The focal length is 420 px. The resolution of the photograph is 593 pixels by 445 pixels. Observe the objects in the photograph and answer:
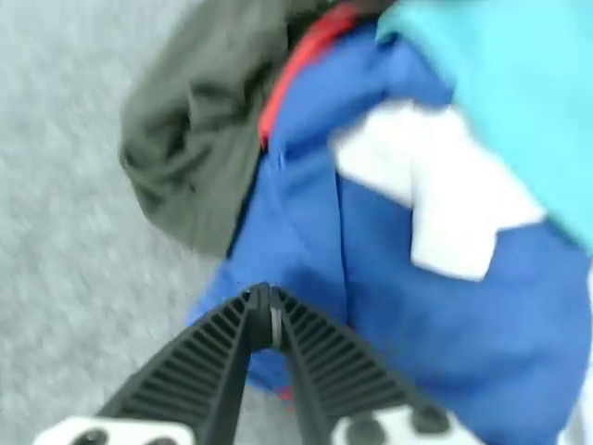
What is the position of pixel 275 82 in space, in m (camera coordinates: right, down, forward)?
(-0.009, -0.064, 0.189)

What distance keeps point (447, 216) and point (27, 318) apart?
19.4 cm

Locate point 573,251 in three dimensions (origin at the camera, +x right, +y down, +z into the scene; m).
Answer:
(0.099, 0.010, 0.150)

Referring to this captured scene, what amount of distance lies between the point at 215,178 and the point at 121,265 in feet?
0.217

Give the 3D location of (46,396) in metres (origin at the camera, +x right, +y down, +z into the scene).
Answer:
(-0.109, 0.076, 0.183)

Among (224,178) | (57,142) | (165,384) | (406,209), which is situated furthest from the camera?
(57,142)

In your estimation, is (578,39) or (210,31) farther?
(210,31)

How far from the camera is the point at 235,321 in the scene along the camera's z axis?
0.373 ft

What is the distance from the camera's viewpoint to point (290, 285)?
15.3 centimetres

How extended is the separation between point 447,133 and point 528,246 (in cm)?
4.9

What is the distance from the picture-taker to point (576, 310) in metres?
0.145

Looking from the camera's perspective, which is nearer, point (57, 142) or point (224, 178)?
point (224, 178)

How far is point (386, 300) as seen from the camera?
144 mm

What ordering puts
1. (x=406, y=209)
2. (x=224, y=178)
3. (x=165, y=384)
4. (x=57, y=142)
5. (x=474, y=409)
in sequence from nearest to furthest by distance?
(x=165, y=384)
(x=474, y=409)
(x=406, y=209)
(x=224, y=178)
(x=57, y=142)

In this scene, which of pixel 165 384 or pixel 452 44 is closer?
pixel 165 384

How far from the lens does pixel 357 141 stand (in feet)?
0.528

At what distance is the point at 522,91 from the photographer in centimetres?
15.1

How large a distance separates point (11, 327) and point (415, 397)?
19.6cm

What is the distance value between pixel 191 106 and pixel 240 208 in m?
0.054

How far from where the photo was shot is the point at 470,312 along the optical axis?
143mm

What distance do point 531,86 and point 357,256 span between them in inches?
3.45

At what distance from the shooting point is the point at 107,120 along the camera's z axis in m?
0.247

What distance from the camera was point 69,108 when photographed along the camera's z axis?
253 mm
